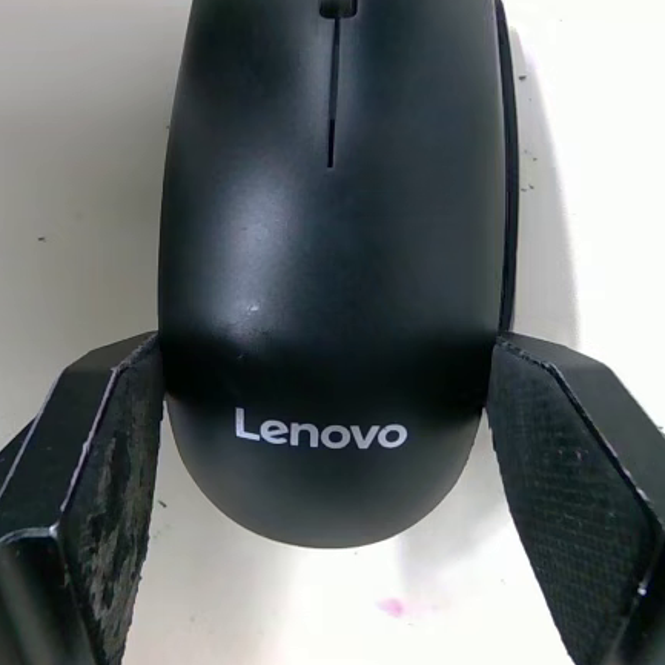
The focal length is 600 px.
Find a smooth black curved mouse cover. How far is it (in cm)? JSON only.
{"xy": [330, 257], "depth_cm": 9.3}
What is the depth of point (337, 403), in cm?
9.1
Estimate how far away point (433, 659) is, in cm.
12.6
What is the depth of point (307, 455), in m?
0.094
